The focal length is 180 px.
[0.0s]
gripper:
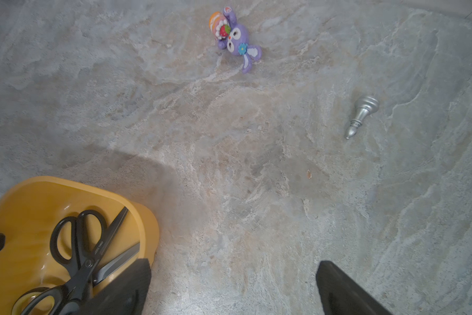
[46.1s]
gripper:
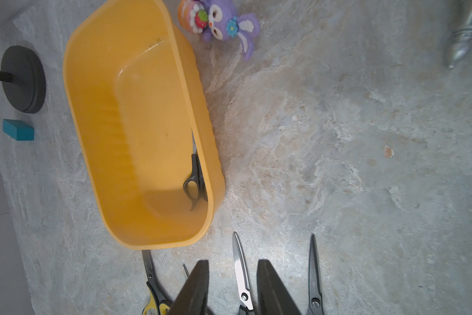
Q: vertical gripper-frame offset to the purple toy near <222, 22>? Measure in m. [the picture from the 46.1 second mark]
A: up: 0.130
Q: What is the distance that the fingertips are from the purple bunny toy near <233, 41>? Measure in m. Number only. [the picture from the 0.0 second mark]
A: 0.275
